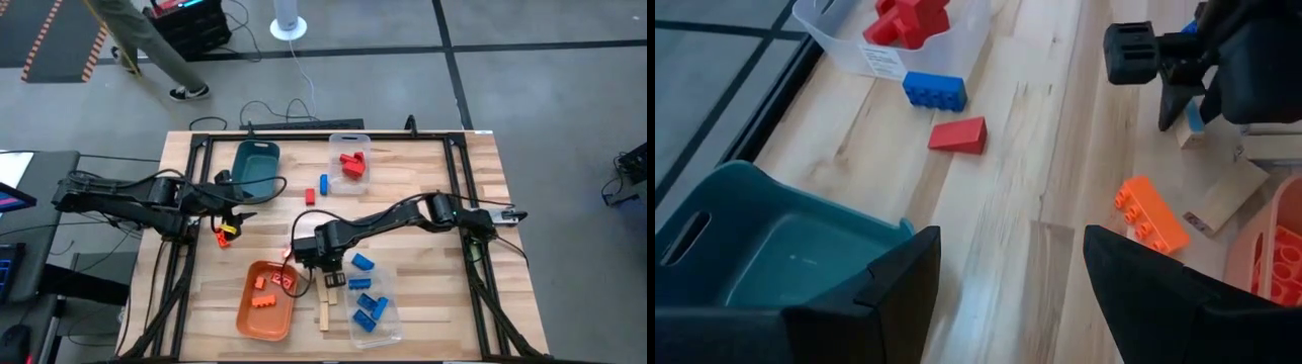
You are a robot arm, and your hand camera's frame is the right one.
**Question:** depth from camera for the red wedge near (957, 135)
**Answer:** around 33.1 centimeters

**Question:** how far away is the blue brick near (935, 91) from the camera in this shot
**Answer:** around 34.6 centimeters

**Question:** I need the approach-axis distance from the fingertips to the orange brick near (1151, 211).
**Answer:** around 14.0 centimeters

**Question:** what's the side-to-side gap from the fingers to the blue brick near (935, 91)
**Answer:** 6.0 centimeters to the left

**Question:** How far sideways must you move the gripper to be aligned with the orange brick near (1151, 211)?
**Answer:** 12.4 centimeters to the right

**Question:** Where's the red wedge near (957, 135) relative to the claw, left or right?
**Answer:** left

